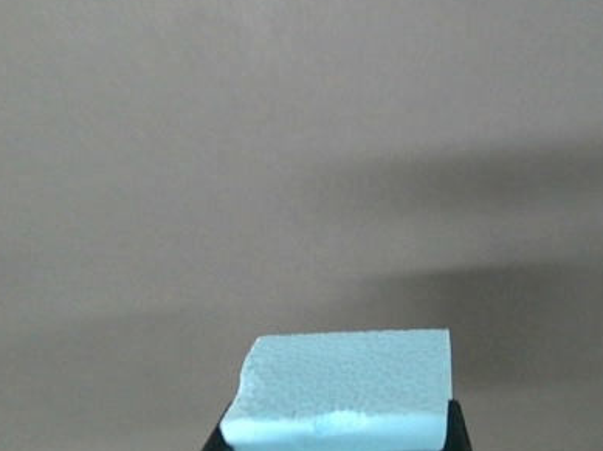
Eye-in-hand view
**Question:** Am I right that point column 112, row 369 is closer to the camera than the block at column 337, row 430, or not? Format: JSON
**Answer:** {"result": false}

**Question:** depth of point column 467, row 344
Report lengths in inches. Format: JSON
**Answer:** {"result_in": 12.8}

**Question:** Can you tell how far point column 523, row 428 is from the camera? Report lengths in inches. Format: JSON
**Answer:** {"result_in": 13.2}

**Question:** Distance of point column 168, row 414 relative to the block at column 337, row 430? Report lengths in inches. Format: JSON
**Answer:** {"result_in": 10.3}

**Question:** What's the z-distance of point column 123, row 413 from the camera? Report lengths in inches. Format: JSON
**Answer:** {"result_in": 14.5}

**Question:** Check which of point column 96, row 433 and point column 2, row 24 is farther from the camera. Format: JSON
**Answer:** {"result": "point column 96, row 433"}

